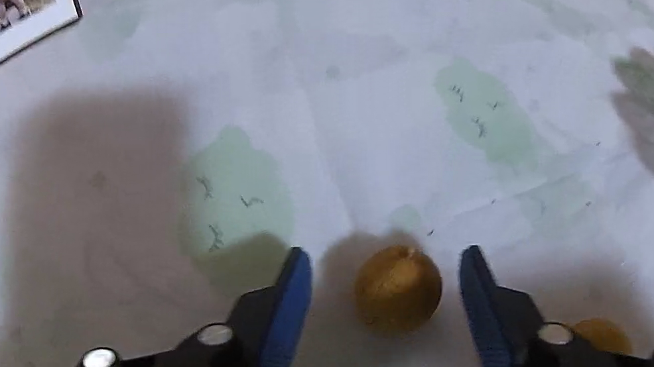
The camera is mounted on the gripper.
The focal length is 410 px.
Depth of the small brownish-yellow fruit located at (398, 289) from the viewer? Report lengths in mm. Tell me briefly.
The z-distance from the camera to the small brownish-yellow fruit located at (398, 289) is 114 mm.
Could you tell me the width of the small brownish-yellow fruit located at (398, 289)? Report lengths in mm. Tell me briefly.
For the small brownish-yellow fruit located at (398, 289), the width is 27 mm.
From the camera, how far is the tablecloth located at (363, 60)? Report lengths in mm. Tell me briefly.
The z-distance from the camera to the tablecloth located at (363, 60) is 201 mm.
